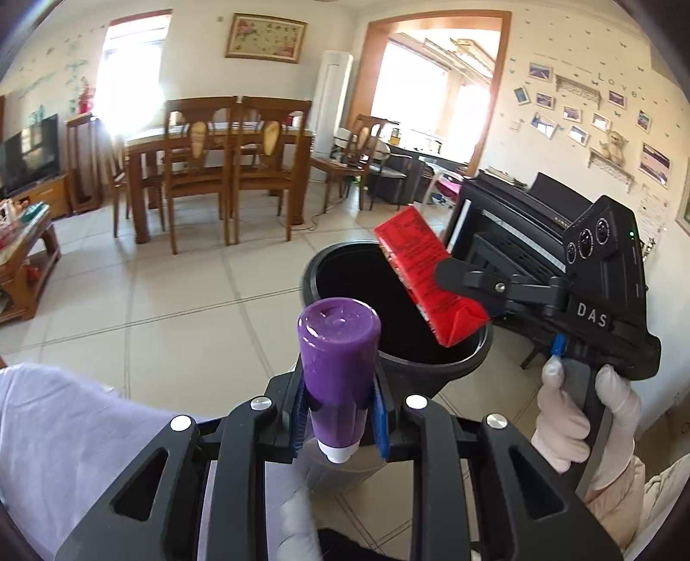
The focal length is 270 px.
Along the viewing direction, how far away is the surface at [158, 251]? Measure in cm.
144.6 cm.
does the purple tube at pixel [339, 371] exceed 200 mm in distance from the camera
No.
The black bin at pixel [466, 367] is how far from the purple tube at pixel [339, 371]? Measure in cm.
23.4 cm.
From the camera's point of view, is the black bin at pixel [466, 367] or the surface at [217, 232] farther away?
The surface at [217, 232].
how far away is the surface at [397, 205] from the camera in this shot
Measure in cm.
295.3 cm.
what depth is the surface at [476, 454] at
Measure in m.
0.059 m.
